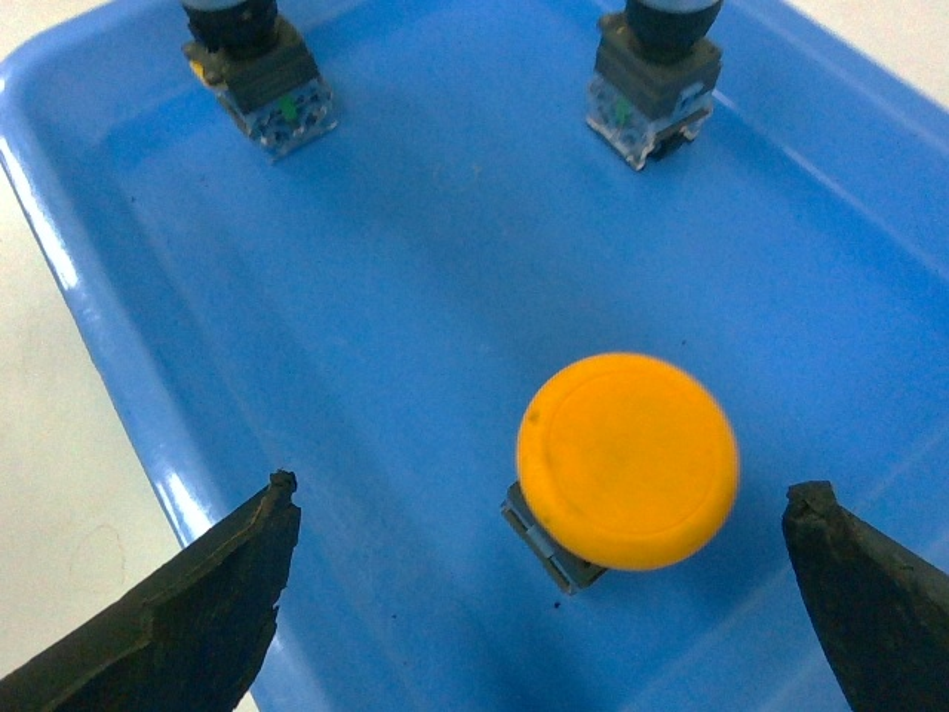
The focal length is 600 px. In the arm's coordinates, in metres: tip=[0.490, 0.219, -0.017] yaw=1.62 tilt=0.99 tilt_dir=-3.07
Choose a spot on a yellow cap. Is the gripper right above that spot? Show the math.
Yellow cap: at (626, 462)
Where the gripper would land: (533, 504)
Error right in the image ~ 0.015 m
Error up in the image ~ 0.006 m
Image right, in the arm's axes = (cos(yaw), sin(yaw)) = (cos(1.62), sin(1.62)) = (-0.049, 0.999)
Image up, in the arm's axes = (-sin(yaw), cos(yaw)) = (-0.999, -0.049)
Move = error right * image right + error up * image up = 0.015 * (-0.049, 0.999) + 0.006 * (-0.999, -0.049) = (-0.007, 0.015) m
New position = tip + move = (0.490, 0.219) + (-0.007, 0.015) = (0.483, 0.234) m
Length of the move = sqrt((-0.007)**2 + 0.015**2) = 0.017 m
Lined up (within 0.02 m)? 0.017 < 0.02, so yes
